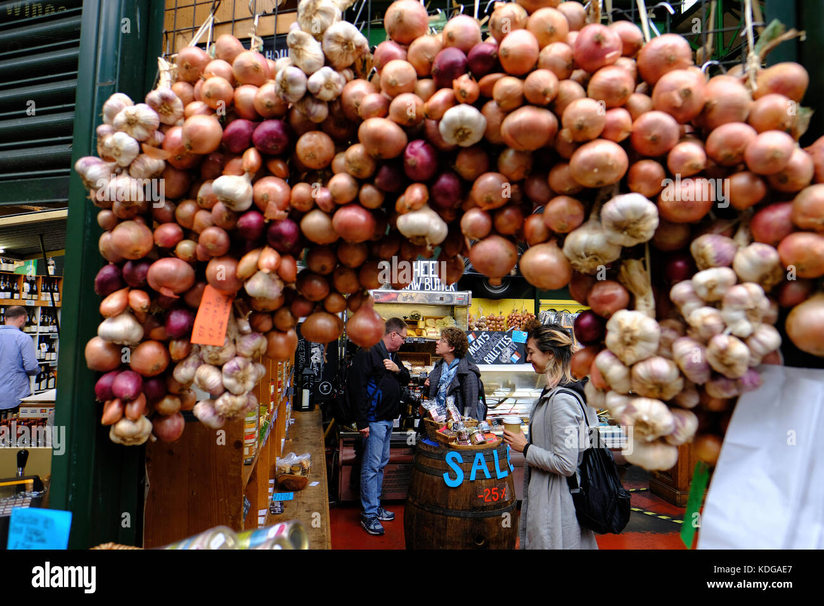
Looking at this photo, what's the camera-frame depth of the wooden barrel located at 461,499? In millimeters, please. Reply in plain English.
In camera coordinates, the wooden barrel located at 461,499 has a depth of 2905 millimeters.
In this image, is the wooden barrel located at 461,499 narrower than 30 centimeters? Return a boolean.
false
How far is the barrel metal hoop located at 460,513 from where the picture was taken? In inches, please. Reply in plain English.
The distance between the lens and the barrel metal hoop located at 460,513 is 114 inches.
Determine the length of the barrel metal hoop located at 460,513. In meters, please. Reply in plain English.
The longest visible dimension of the barrel metal hoop located at 460,513 is 0.56 meters.
